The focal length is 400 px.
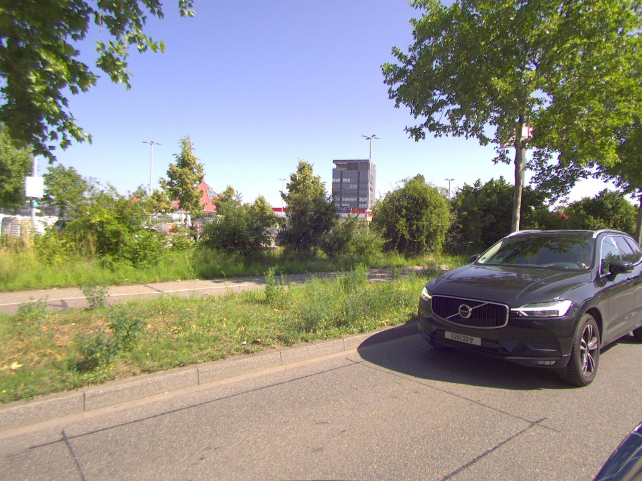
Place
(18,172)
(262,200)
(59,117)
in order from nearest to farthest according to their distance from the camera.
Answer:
(59,117)
(18,172)
(262,200)

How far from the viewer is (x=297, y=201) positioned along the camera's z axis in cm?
1732

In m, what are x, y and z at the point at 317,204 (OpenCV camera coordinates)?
(-0.16, -1.46, 16.64)

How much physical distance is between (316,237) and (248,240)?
3.16m

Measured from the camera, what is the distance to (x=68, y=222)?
11.5 meters

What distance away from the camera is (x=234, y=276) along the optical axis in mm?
13018

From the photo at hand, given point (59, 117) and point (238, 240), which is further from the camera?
point (238, 240)

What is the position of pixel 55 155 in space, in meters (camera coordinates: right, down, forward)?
(-4.01, -1.24, 6.05)

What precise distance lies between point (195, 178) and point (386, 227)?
10.0 m

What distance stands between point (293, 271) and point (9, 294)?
26.5 feet

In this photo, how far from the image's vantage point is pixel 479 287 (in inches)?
174

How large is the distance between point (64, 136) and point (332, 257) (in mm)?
12060

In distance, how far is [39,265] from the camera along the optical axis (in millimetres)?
10179

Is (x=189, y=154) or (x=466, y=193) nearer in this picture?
(x=189, y=154)

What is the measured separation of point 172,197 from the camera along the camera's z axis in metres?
21.0

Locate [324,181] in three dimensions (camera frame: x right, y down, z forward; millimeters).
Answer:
(253, -3762, 26432)

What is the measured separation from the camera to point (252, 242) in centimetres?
1532

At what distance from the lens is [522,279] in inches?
174

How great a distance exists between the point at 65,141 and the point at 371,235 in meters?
14.8

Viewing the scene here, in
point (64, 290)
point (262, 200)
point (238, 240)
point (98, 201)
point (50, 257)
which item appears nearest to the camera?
point (64, 290)

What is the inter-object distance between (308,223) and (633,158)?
16868 mm

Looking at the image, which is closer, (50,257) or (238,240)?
(50,257)

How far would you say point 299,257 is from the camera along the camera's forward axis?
53.6 feet
